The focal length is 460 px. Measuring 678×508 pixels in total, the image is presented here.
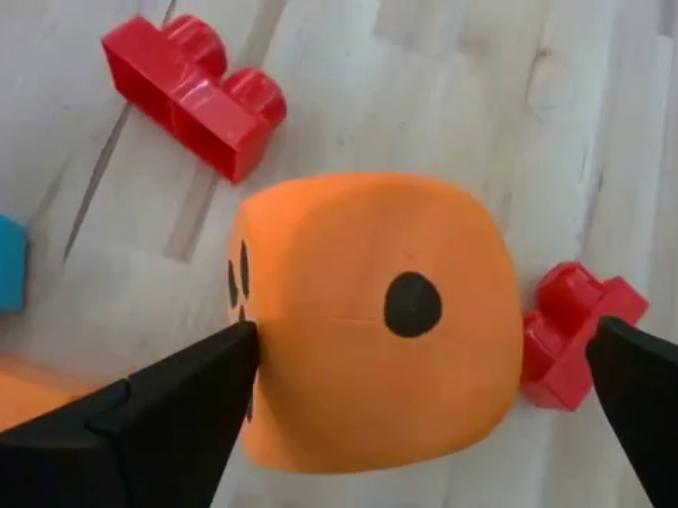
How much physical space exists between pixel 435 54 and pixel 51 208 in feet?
0.616

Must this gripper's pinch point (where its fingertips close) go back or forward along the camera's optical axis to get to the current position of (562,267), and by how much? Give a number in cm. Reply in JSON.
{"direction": "forward", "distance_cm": 9.5}

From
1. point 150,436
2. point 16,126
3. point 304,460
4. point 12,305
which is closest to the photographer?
point 150,436

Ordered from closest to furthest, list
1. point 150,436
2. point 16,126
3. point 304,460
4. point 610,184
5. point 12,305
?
point 150,436
point 304,460
point 12,305
point 16,126
point 610,184

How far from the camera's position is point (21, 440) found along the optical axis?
0.059 m

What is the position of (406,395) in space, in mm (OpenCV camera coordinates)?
(17, 35, 113)

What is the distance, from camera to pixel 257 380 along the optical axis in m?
0.114

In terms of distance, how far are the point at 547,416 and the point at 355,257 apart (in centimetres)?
15.2

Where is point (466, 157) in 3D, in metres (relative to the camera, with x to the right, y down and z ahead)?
(0.064, -0.048, 0.224)

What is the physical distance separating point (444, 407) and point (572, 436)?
0.135 meters

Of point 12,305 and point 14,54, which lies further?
point 14,54

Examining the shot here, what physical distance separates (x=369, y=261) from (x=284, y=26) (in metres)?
0.155

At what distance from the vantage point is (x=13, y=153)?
19.0 centimetres

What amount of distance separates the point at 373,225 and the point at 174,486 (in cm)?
7.1

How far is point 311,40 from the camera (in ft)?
0.726

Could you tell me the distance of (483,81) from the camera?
9.21 inches

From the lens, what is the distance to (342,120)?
21.6 cm

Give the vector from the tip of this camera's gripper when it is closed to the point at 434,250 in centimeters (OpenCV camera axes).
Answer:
(0.5, -2.1, 1.4)

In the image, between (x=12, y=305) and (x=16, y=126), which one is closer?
(x=12, y=305)

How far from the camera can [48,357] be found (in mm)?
179

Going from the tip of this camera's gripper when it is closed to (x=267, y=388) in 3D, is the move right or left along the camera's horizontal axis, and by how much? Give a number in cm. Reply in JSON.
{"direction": "left", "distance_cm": 3.7}

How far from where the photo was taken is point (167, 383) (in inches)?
2.99

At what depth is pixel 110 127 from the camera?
19.8 cm

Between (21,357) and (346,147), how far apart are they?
0.503ft

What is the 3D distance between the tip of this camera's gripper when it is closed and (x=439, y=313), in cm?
1.3

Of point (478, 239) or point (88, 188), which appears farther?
point (88, 188)

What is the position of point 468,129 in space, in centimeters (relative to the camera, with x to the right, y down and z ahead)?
(6.6, -6.3, 22.7)
